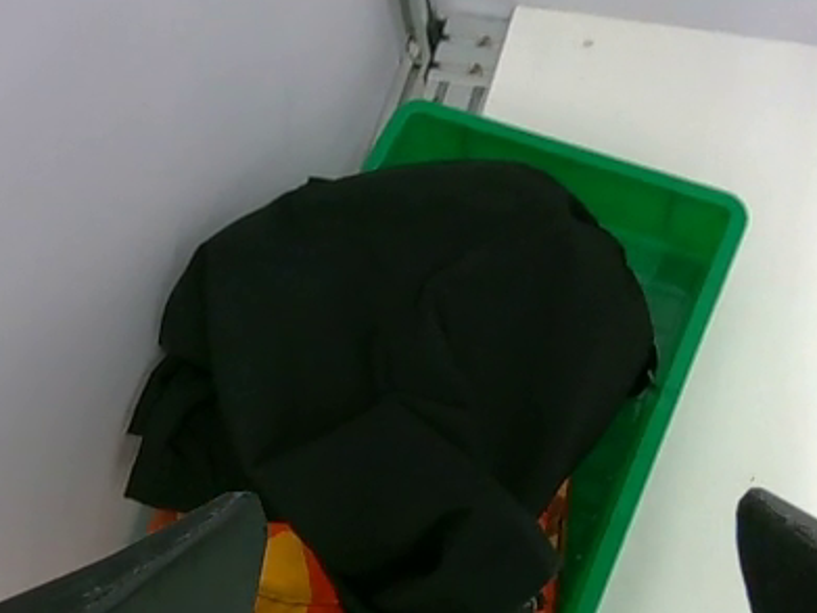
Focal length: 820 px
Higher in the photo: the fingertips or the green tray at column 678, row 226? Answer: The green tray at column 678, row 226.
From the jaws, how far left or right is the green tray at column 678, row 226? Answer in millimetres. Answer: Right: 122 mm.
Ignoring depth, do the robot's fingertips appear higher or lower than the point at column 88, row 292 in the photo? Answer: Lower.
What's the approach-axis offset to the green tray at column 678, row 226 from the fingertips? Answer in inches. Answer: 14.1 in.
